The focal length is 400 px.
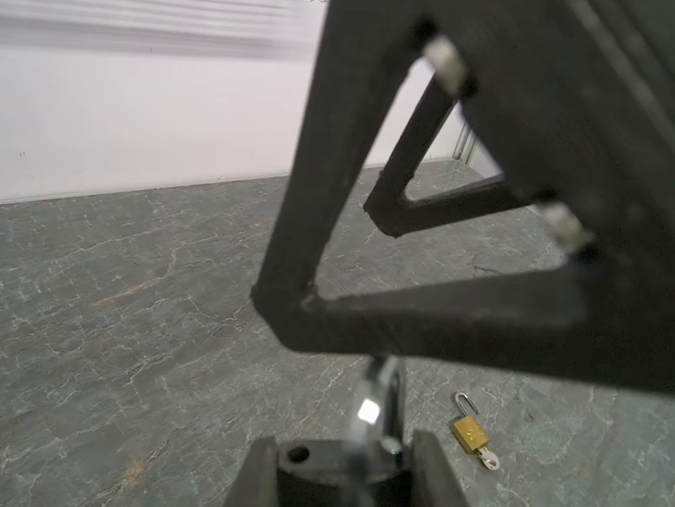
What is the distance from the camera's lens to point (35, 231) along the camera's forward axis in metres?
0.450

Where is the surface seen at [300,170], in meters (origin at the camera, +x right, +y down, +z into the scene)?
(-0.006, -0.013, 0.066)

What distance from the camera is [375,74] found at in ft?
0.163

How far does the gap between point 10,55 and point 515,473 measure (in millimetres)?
648

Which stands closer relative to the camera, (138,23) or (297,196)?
(297,196)

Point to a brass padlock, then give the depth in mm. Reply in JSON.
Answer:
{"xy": [468, 434], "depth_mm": 354}

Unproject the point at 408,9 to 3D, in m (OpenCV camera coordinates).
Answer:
(0.008, -0.026, 0.044)

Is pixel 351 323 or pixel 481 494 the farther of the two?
pixel 481 494

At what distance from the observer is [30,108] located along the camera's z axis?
0.468 meters

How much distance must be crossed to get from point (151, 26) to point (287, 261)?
536mm

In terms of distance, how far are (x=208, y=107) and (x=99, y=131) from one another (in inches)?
5.73

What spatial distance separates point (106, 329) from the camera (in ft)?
1.227

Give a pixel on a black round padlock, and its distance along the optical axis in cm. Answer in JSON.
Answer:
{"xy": [333, 503], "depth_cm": 8.5}

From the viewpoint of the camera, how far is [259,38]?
0.556 m

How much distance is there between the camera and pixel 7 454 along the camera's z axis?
0.934ft

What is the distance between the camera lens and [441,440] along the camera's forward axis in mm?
355

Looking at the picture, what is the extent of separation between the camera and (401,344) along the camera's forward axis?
0.069m

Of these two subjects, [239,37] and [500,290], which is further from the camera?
[239,37]

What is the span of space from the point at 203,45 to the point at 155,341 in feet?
1.214
